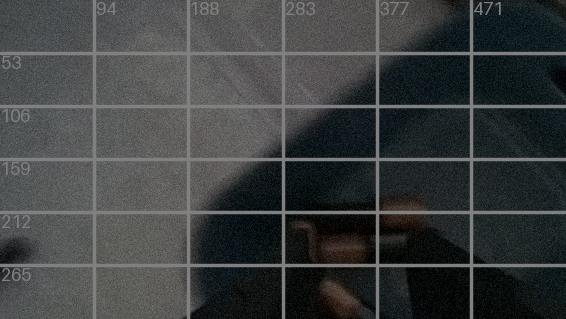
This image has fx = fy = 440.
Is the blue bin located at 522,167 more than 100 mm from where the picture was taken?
Yes.
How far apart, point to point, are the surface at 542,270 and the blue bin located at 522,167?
Best guess: 44 mm.
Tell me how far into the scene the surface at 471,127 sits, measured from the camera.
The camera is 189 mm from the surface at 471,127.
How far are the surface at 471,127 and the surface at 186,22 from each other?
That's roughly 151 mm.
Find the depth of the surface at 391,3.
It's 221 mm away.
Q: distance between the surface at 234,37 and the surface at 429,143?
About 111 mm apart.
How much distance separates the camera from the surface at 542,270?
Roughly 170 mm from the viewpoint.
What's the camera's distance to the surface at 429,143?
I'd estimate 189 mm.
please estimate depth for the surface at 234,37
The depth is 227 mm.
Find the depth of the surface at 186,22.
Around 234 mm.
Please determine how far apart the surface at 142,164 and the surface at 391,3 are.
Around 146 mm.
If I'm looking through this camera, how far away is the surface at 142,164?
Roughly 213 mm from the viewpoint.
